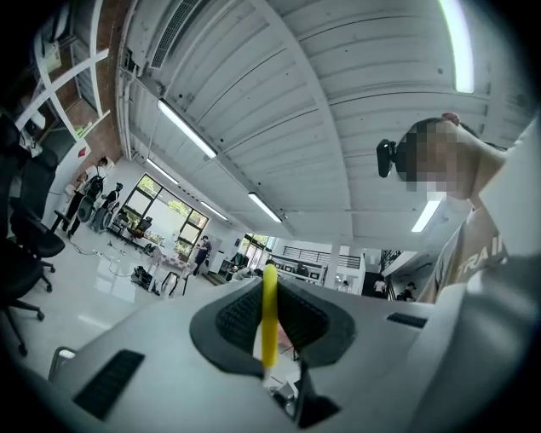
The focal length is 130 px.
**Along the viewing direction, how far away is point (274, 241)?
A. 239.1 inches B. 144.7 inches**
A.

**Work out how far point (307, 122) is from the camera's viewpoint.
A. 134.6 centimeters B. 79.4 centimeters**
A.

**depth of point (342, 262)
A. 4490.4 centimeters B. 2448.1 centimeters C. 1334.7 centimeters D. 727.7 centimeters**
D.

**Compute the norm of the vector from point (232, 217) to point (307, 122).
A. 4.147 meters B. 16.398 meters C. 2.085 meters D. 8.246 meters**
A.

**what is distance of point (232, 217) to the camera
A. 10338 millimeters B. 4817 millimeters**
B.

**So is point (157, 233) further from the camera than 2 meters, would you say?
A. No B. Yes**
B.

